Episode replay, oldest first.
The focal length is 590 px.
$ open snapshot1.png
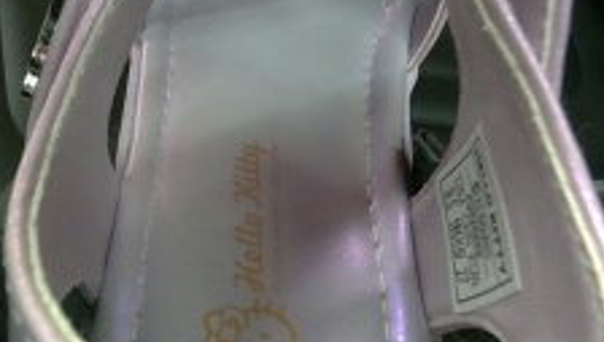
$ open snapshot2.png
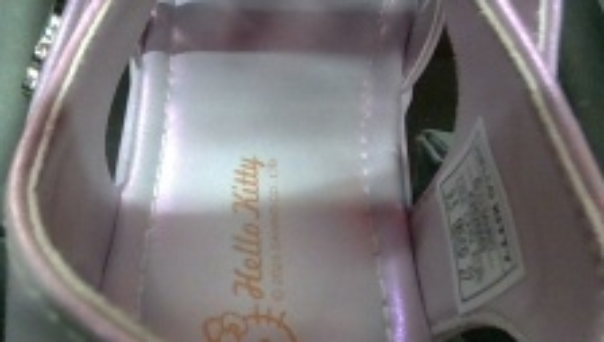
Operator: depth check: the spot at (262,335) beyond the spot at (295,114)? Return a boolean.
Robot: false
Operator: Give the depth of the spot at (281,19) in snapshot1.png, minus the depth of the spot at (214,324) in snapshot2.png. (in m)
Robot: 0.025 metres
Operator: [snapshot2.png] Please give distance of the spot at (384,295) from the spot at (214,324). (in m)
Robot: ~0.026 metres
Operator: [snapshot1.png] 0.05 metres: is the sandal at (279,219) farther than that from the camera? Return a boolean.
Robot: true
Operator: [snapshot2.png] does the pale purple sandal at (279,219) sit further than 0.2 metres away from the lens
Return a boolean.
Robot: false
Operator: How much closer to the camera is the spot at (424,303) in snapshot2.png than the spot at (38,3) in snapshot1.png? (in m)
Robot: 0.082 metres
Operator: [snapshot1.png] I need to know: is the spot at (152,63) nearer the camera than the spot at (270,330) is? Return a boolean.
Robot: false
